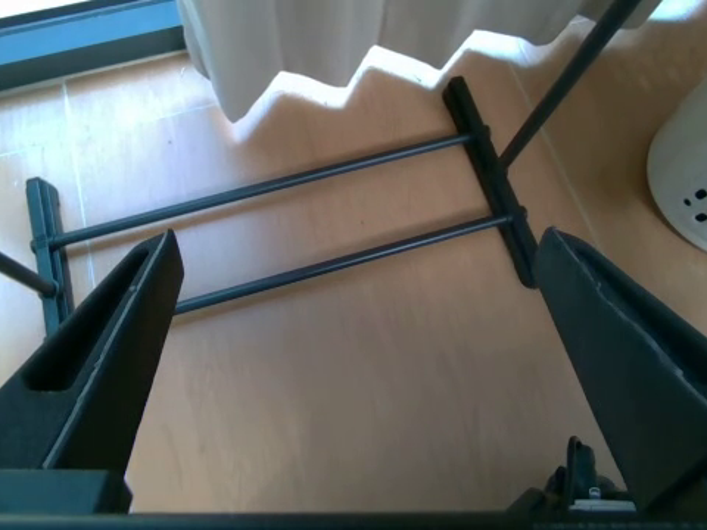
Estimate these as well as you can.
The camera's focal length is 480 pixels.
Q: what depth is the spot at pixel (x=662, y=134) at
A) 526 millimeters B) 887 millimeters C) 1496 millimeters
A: B
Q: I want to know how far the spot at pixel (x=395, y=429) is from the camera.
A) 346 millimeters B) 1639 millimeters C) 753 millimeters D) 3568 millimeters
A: C
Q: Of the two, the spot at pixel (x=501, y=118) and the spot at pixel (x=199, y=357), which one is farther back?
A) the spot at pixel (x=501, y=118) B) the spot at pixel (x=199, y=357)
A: A
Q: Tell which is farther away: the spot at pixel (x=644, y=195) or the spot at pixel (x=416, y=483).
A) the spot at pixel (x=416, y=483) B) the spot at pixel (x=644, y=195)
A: B
